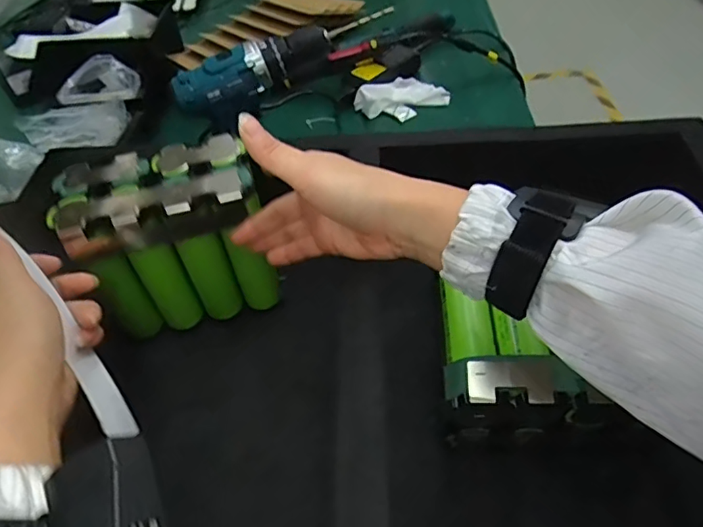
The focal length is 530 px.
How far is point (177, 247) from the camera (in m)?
0.380
